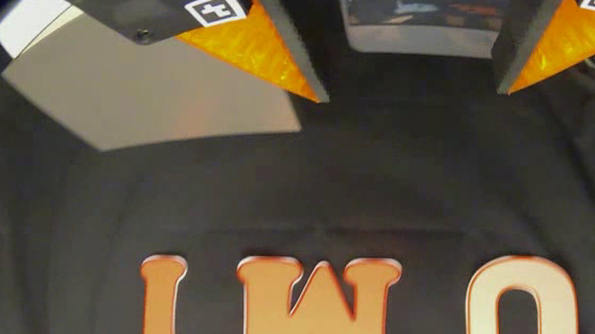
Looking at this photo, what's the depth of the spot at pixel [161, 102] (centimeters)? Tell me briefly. Around 45.8 centimeters.
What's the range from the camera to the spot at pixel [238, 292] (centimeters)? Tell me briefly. Maybe 76.4 centimeters.
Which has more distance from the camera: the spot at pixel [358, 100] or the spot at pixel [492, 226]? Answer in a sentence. I'd go with the spot at pixel [358, 100].
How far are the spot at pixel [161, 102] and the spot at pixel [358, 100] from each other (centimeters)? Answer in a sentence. I'd say 57.1 centimeters.
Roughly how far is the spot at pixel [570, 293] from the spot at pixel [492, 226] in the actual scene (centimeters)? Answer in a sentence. It's about 27.3 centimeters.
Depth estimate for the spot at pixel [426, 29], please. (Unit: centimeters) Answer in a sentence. I'd say 56.3 centimeters.
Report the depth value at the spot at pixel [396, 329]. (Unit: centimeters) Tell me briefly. Depth: 63.8 centimeters.
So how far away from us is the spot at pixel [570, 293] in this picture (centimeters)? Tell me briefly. About 56.0 centimeters from the camera.
